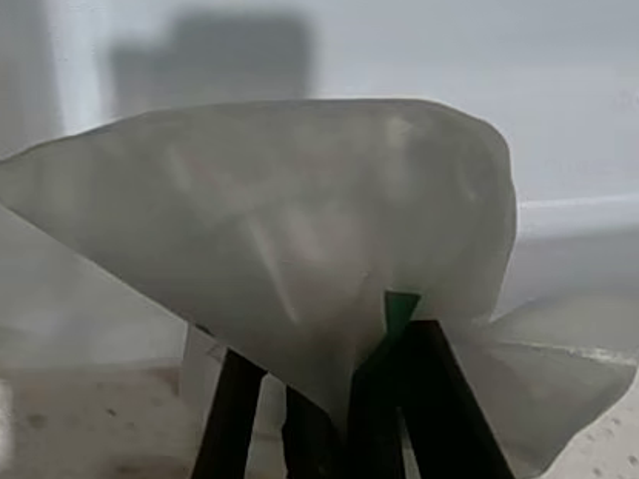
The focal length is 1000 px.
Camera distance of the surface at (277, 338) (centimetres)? Looks like 12.3 cm.
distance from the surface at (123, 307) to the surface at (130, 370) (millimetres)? It's about 15 mm.
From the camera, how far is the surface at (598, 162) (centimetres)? 27.7 cm from the camera.
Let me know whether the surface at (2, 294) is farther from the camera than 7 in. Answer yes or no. yes
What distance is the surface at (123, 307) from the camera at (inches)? Maybe 9.4 in.
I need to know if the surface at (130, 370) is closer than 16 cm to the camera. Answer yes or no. no
